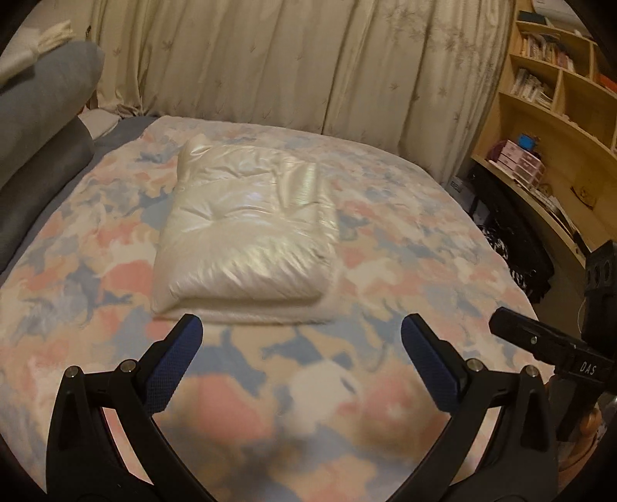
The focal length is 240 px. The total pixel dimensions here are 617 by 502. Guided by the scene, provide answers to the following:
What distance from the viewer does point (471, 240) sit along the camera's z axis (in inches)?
32.02

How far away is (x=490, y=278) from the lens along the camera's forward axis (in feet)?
2.092

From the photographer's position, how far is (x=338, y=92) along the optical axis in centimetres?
122.0

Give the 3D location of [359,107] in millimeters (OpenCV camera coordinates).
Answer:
(348, -871, 1299)

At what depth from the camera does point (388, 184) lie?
972 mm

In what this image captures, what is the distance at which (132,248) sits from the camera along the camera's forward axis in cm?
40.5

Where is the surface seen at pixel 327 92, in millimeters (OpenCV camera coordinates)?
(137, -928, 1221)

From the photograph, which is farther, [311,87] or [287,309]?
[311,87]

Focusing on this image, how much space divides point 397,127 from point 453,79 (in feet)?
1.825

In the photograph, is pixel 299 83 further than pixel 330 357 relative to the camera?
Yes

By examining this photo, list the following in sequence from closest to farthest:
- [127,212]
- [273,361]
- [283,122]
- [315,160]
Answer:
1. [273,361]
2. [127,212]
3. [315,160]
4. [283,122]

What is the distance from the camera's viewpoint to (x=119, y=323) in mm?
284

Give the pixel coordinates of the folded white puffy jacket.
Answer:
(246, 235)

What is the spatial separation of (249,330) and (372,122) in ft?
4.900

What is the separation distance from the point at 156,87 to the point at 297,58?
883 mm

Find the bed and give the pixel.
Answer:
[405,247]

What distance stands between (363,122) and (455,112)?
65.7cm

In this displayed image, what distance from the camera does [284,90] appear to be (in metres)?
1.196

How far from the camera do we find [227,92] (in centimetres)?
115.3
